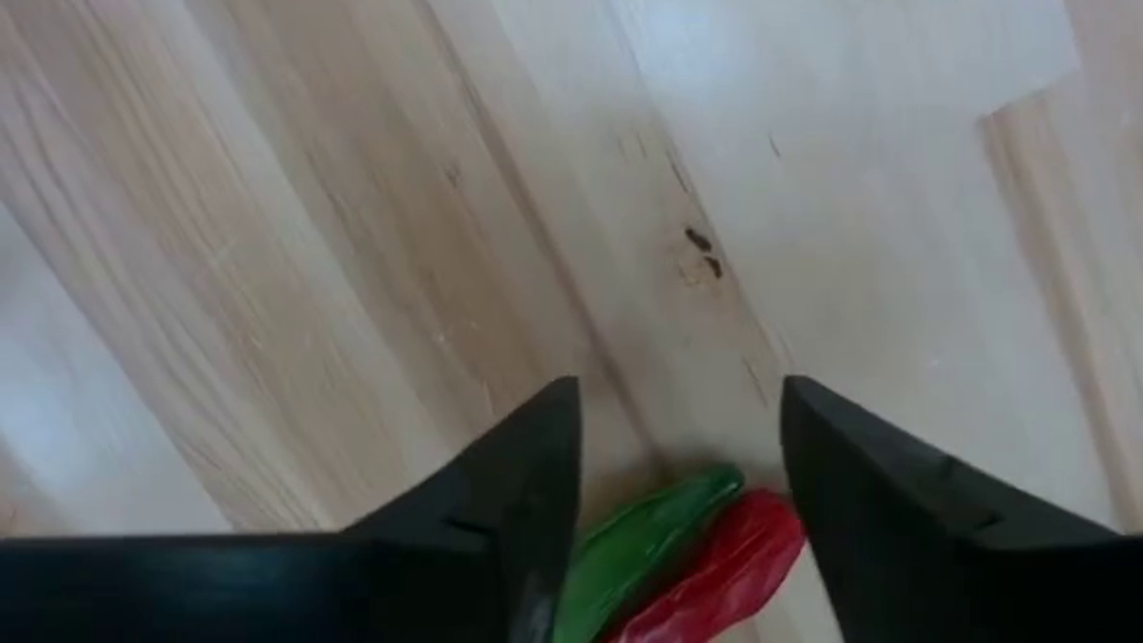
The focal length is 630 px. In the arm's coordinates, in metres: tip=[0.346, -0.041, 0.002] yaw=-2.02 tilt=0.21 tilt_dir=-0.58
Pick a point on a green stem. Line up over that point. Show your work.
Green stem: pixel (628, 551)
Spot straight below the gripper: (680, 394)
Gap right in the image ≈ -0.010 m
Gap up in the image ≈ -0.027 m
Image right, in the arm's axes = (cos(yaw), sin(yaw)) = (cos(-2.02), sin(-2.02)) = (-0.434, -0.901)
Image up, in the arm's axes = (-sin(yaw), cos(yaw)) = (0.901, -0.434)
Move = gap right × image right + gap up × image up = -0.010 × (-0.434, -0.901) + (-0.027) × (0.901, -0.434) = (-0.020, 0.021) m
New position = tip + move = (0.346, -0.041) + (-0.020, 0.021) = (0.326, -0.020) m
Distance to move = √((-0.020)² + 0.021²) = 0.029 m
Already lined up (within 0.02 m)? 0.029 ≥ 0.02, so no
